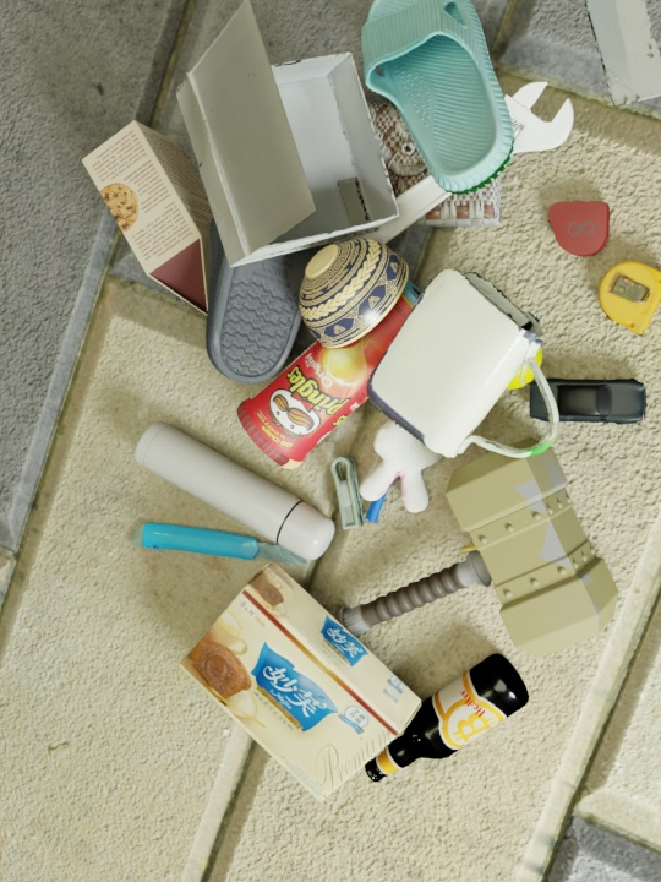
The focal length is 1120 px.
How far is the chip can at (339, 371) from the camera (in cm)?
112.0
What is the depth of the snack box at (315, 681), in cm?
112.1
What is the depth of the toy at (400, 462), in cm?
112.1
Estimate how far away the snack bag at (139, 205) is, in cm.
115.3
